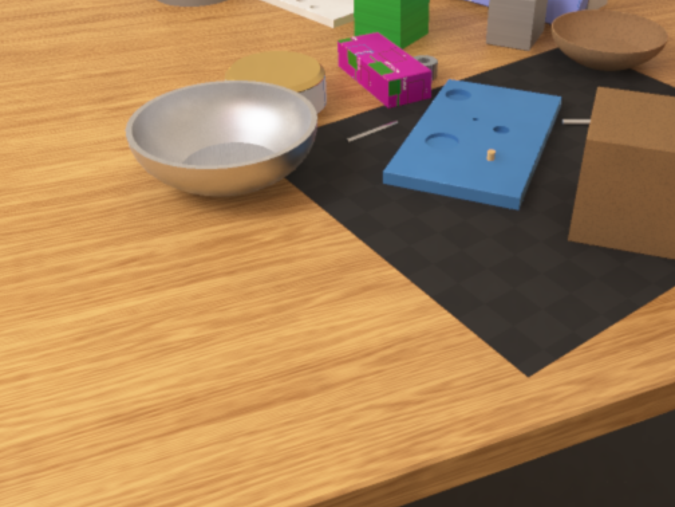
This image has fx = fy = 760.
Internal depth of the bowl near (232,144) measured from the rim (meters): 0.038
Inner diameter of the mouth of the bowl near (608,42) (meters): 0.109
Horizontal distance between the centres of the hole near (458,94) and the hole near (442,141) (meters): 0.086
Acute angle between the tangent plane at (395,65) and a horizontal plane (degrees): 0
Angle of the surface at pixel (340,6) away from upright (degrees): 90
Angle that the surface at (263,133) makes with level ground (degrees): 37
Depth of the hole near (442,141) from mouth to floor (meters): 0.004
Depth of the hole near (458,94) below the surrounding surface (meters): 0.005
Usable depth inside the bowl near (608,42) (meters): 0.023
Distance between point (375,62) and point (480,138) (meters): 0.139
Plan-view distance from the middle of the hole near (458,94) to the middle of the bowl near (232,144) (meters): 0.216
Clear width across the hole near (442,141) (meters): 0.027
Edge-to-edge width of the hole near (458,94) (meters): 0.023
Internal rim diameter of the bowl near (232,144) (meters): 0.128
